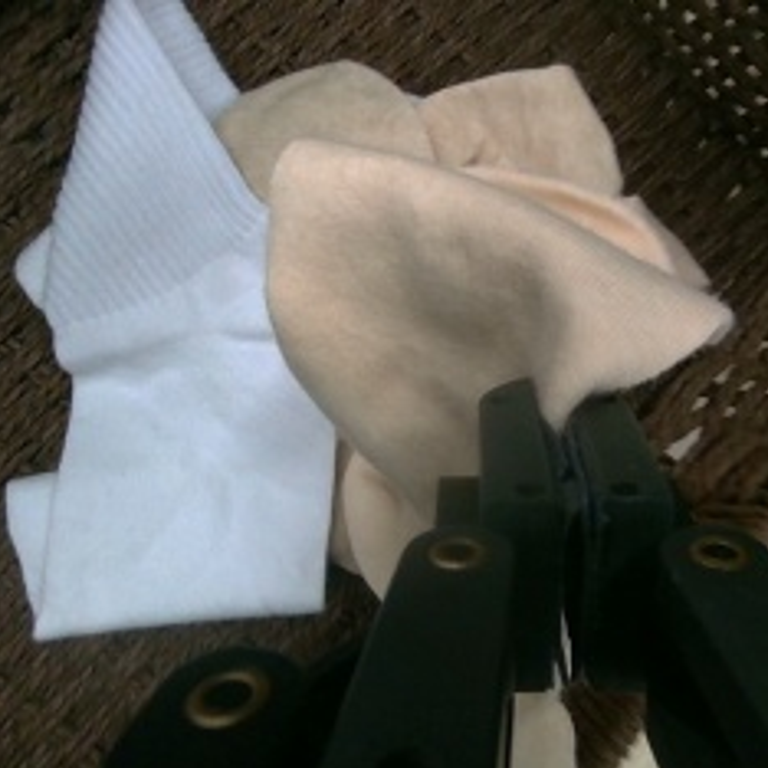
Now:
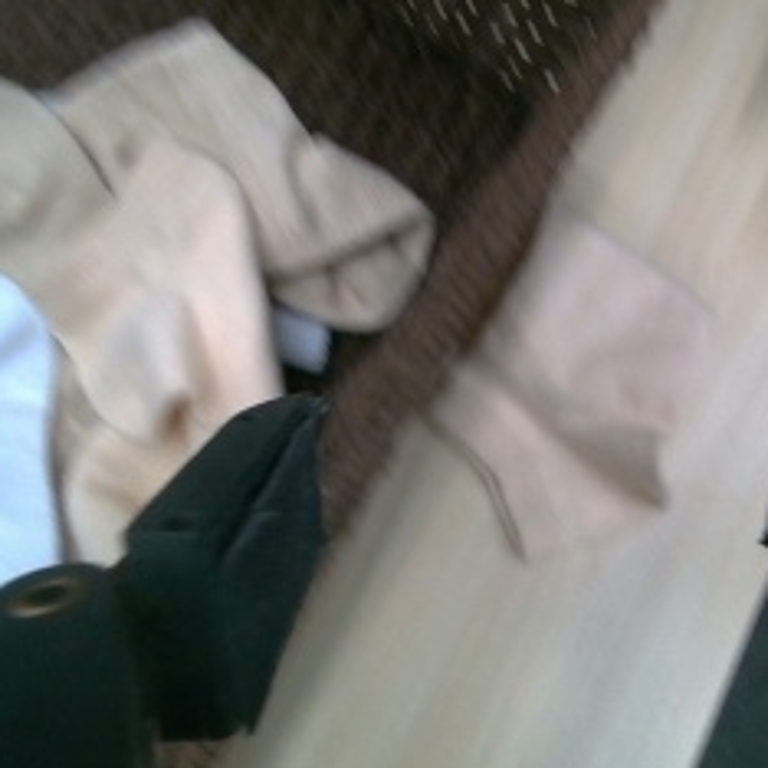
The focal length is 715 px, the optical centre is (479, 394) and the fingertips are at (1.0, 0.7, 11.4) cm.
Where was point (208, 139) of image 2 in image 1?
[545, 169]
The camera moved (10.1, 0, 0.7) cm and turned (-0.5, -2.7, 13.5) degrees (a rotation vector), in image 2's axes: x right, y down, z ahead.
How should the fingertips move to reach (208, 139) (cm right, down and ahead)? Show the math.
In image 1: (545, 169)
Lens distortion: small
Corrected for the turn = (545, 169) rotated by (0.5, 2.7, -13.5) degrees = (523, 148)
Parallax in x = 523 − 208 = 315 px
Pixels from centre = 523 − 479 = 44 px
Depth = (focal length × move right − pixels from centre × move ahead) / parallax = (715 × 10.1 − 44 × 0.7) / 315 = (7221.5 − 30.8) / 315 = 7190.7 / 315 = 22.8 cm
Right of the camera = (x − centre x) × depth / focal length = (208 − 479) × 22.8 / 715 = -8.6 cm
Down from the camera = (y − centre y) × depth / focal length = (139 − 394) × 22.8 / 715 = -8.1 cm
Offset = (right, down, depth) − fingertips = (-8.6, -8.1, 22.8) − (1.0, 0.7, 11.4) = (-9.6, -8.8, 11.4) cm
If I closed now, would that point be between the fingertips? no
